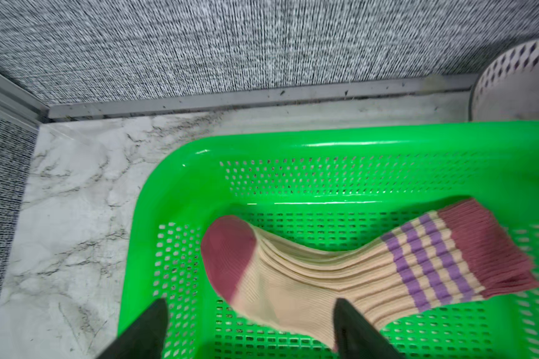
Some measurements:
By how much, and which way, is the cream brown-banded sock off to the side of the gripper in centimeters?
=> right 20.1 centimetres
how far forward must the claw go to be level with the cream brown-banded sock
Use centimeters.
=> 9.4 centimetres
